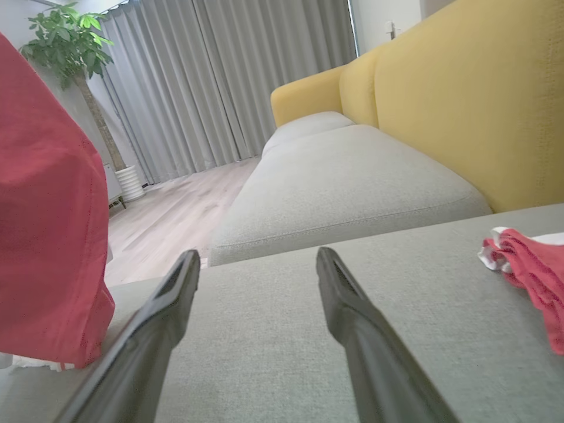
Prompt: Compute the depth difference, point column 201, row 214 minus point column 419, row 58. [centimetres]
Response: About 113.3 centimetres further away.

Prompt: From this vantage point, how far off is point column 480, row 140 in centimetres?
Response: Depth: 59.0 centimetres.

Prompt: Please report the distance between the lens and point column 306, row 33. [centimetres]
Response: Maybe 320.1 centimetres.

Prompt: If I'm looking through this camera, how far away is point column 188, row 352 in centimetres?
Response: 25.7 centimetres, roughly.

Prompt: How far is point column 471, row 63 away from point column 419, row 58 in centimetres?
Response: Looks like 29.8 centimetres.

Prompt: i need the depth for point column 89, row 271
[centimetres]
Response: Maybe 24.5 centimetres.

